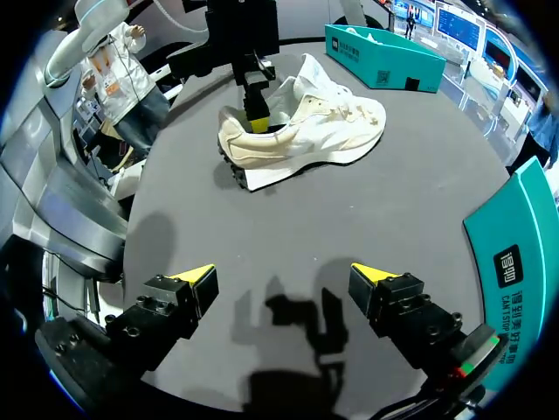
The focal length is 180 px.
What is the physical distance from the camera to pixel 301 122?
213 mm

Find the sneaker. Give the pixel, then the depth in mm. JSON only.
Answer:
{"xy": [323, 132], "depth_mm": 232}

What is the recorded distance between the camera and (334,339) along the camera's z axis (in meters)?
0.17

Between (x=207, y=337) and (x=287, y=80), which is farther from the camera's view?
(x=287, y=80)

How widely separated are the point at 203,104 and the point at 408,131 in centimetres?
54.1

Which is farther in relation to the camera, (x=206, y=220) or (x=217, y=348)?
(x=206, y=220)

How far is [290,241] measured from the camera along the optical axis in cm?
23.3

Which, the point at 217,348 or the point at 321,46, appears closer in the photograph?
the point at 217,348

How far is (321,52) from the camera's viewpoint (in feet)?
1.93

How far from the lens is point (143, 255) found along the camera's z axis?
24.8 centimetres

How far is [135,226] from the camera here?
0.28m

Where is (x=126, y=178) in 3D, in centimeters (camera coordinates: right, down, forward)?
(-82.2, -12.1, 70.6)

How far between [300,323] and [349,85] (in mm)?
539

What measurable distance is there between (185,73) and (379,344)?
36.2cm

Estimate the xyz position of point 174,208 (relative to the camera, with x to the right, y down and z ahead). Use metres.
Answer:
(-0.192, 0.013, 0.286)

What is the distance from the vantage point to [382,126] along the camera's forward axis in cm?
26.4

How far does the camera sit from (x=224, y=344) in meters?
0.17

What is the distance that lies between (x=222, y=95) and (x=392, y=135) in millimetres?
464
